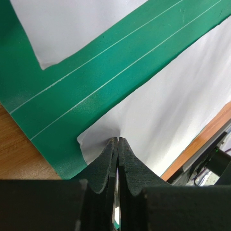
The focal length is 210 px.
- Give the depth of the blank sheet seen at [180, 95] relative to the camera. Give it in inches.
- ~8.1in
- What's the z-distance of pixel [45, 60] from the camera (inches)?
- ~3.2in
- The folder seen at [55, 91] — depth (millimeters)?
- ~92mm
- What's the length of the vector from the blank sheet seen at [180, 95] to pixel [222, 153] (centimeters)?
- ~40.0cm
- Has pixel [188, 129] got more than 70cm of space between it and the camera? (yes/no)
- no
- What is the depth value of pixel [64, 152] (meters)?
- ~0.118m
